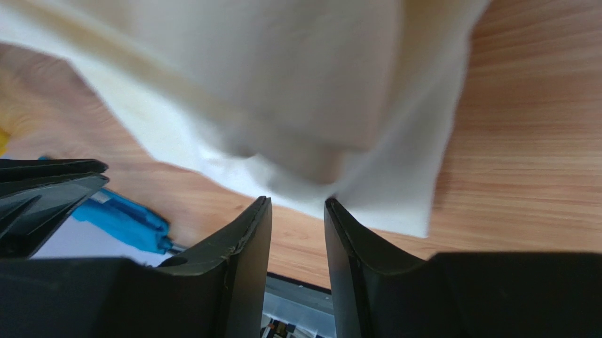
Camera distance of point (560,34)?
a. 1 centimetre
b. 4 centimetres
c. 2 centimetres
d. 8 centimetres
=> d
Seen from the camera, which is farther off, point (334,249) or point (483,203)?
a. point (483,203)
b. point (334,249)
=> a
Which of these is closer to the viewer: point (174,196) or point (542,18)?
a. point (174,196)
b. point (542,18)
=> b
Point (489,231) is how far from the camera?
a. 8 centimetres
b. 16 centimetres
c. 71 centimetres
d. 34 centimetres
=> b
